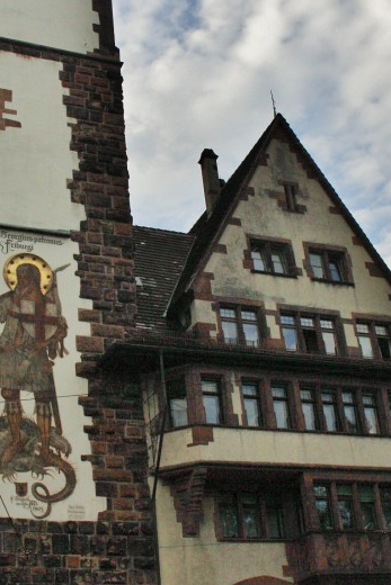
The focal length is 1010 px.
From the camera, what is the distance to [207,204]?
2976 centimetres

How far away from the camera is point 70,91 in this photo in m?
25.0

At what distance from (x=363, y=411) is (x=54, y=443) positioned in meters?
7.51

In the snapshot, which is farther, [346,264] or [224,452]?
[346,264]

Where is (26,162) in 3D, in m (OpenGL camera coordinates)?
(-3.95, 3.05, -23.37)

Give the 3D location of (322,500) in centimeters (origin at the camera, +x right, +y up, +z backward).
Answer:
(277, -453, -2227)

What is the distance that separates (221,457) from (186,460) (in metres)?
0.76

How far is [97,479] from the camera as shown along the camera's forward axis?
20.5 m

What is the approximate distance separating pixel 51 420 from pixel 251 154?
9573 millimetres

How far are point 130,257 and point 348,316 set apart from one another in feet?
19.1

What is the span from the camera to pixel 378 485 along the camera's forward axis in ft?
75.4

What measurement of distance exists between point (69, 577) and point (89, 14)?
48.6 ft

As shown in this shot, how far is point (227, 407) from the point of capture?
2201 cm

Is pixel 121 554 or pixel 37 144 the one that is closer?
pixel 121 554

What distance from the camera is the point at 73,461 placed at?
67.1ft

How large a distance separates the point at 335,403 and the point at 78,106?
31.3 ft

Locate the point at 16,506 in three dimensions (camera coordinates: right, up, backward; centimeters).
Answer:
(-347, -416, -1938)

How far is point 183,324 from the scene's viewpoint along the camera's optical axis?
23480 mm

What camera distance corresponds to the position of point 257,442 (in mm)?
21859

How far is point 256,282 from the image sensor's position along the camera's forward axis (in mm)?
24515

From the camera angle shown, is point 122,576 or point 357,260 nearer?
point 122,576
